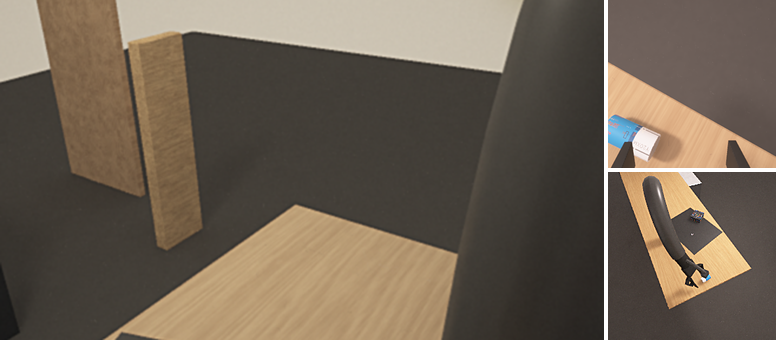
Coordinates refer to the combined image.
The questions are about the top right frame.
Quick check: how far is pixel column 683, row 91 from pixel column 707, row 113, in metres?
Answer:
0.205 metres.
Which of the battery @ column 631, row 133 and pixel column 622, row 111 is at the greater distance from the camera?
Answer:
Pixel column 622, row 111.
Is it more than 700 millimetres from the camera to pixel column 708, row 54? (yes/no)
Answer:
Yes.
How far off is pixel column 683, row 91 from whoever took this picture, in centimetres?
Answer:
114.9 centimetres.
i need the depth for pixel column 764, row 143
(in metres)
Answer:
1.071 metres.
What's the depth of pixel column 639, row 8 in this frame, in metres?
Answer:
1.319 metres.
